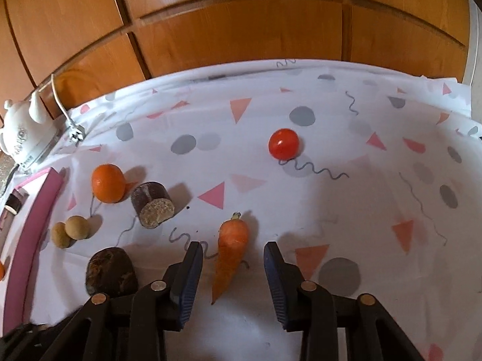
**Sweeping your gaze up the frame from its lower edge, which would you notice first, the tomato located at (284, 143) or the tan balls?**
the tan balls

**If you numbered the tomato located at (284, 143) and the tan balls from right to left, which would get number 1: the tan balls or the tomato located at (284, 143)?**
the tomato

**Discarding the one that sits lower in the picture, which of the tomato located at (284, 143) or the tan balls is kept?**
the tomato

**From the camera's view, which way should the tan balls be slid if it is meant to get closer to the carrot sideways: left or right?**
right

